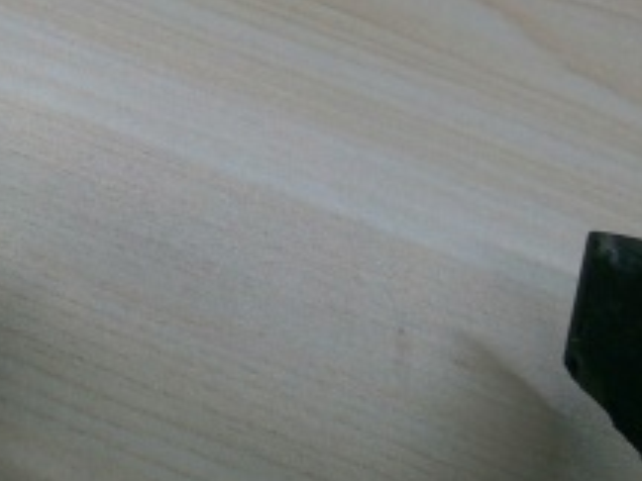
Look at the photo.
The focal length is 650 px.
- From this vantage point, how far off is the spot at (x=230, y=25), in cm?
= 13.2
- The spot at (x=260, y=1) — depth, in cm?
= 13.7
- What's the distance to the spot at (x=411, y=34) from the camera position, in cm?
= 14.1
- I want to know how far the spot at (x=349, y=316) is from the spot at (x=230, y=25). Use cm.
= 6.6
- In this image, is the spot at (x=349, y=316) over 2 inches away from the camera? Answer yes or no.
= yes
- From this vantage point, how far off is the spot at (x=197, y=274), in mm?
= 106
